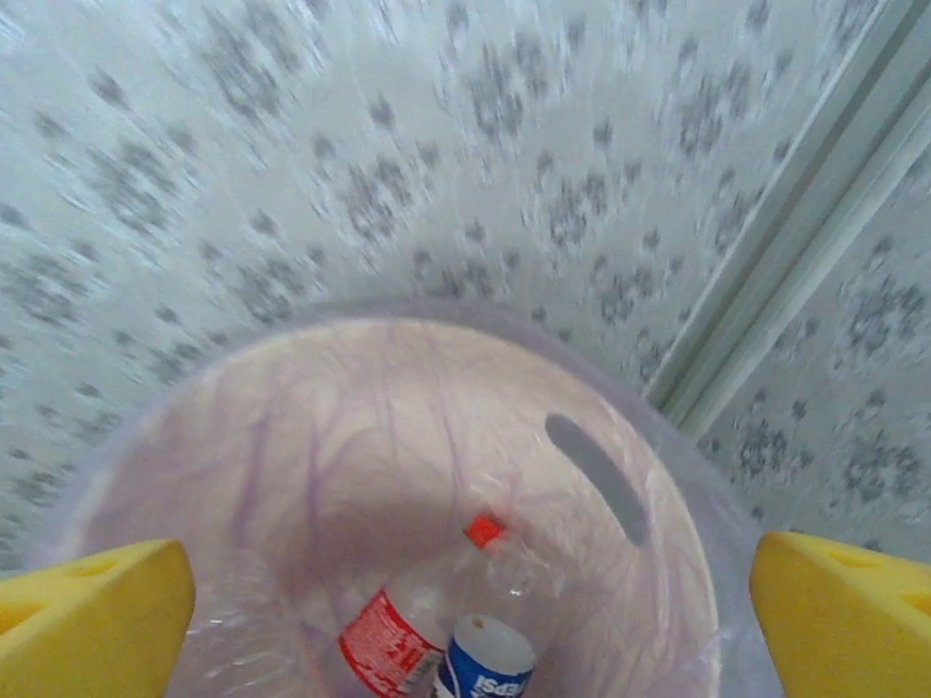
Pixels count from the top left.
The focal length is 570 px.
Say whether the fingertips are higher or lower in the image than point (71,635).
higher

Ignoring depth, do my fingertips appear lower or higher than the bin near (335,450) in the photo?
lower

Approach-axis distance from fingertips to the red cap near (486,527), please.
approximately 242 mm

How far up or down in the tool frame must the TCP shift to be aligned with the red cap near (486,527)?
down by 215 mm

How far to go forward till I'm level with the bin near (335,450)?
approximately 245 mm

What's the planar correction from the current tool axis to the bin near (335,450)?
left by 88 mm, then down by 150 mm

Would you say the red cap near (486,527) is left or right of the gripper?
right

